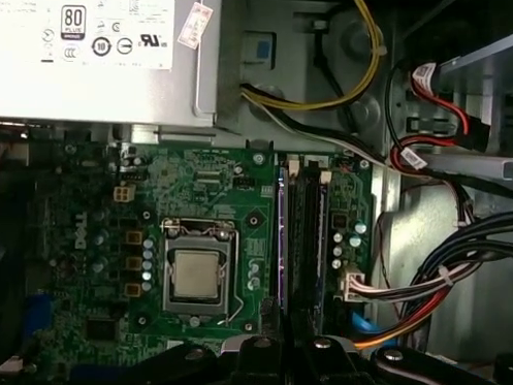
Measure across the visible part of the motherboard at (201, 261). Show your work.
Physical size: about 22.4 cm
Edges: (45, 261), (367, 261)
Size in pixels = 367 - 45 = 322 px
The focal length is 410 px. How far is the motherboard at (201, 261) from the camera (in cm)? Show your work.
Distance = focal length * physical size / size in pixels = 410 * 22.4 / 322 = 28.5 cm
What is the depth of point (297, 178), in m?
0.275
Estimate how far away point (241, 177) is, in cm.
27.7
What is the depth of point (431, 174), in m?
0.220
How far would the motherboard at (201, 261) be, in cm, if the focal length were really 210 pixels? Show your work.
Distance = focal length * physical size / size in pixels = 210 * 22.4 / 322 = 14.6 cm
